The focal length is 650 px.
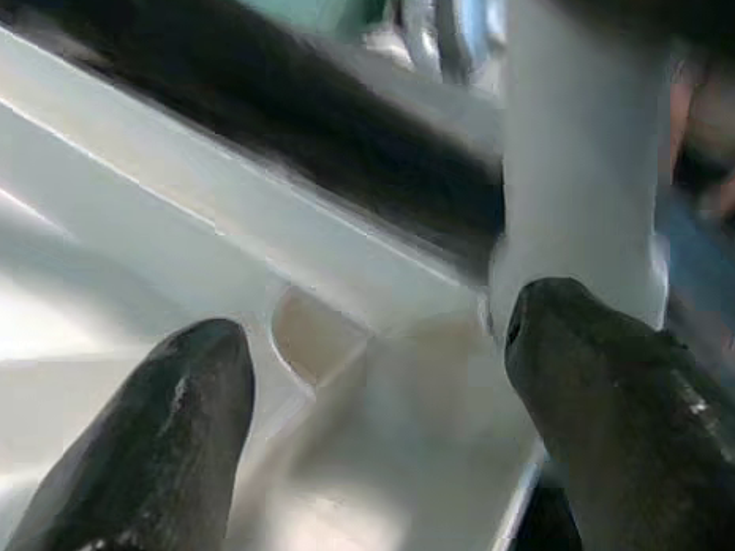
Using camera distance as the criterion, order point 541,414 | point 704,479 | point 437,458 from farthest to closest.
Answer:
point 437,458, point 541,414, point 704,479

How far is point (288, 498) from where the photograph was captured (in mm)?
141

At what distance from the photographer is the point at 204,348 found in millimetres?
83

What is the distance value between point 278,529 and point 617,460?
0.08 meters

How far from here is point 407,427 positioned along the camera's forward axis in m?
0.16

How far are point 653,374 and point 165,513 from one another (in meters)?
0.05

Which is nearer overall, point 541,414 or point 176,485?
point 176,485

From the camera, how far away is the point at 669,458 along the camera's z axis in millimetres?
65

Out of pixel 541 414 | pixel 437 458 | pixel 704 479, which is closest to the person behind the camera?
pixel 704 479

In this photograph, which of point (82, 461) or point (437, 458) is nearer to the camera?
point (82, 461)

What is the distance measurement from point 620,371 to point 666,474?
0.01 metres

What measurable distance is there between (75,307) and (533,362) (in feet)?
0.42

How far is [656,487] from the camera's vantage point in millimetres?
65

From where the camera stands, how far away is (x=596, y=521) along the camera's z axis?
7.6 cm

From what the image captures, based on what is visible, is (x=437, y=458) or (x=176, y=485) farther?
(x=437, y=458)

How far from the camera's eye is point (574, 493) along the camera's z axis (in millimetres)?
81

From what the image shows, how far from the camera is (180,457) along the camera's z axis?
2.55 inches

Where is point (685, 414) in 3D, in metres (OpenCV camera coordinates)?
(0.032, 0.014, 0.067)

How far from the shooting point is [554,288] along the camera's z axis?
0.10 meters

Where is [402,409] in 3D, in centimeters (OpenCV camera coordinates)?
(0.9, 3.4, 16.5)

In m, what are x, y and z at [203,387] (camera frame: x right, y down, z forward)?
(-0.019, 0.013, 0.075)

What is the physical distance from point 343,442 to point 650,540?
3.92 inches

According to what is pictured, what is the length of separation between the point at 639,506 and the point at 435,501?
0.09 meters
